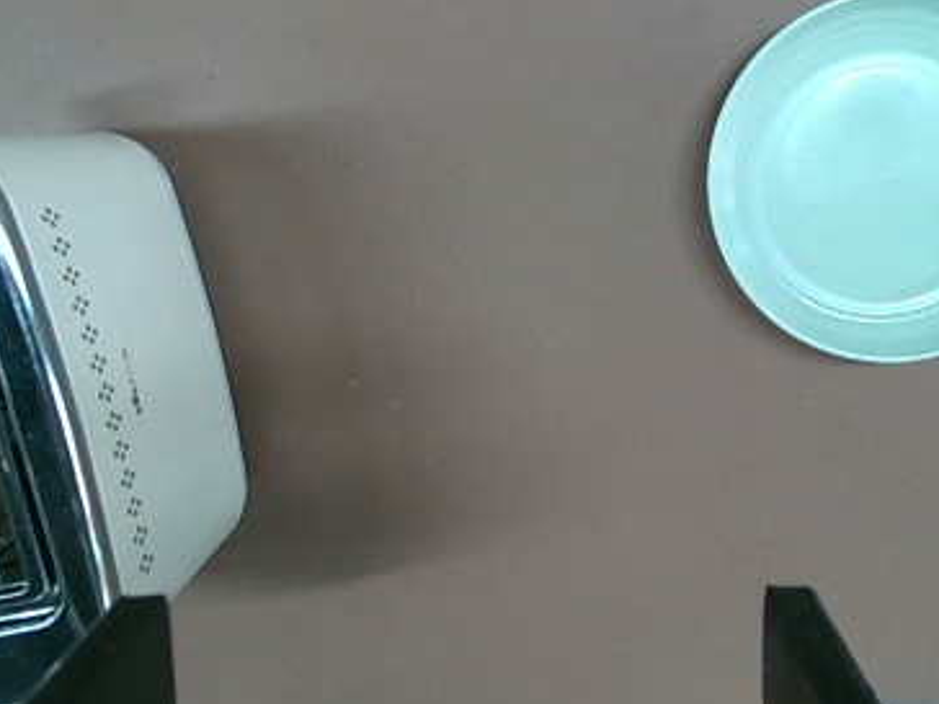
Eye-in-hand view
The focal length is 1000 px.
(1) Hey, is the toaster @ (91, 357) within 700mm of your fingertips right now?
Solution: Yes.
